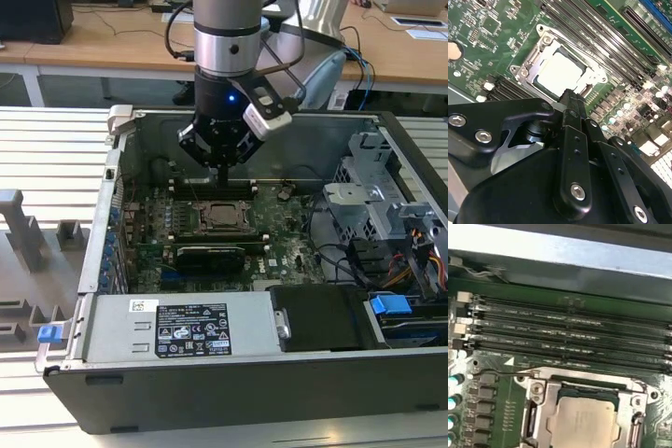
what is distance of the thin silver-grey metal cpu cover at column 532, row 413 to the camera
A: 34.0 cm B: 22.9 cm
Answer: B
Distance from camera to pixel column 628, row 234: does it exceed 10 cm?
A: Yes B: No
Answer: B
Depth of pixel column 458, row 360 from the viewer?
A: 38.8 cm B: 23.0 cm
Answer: B
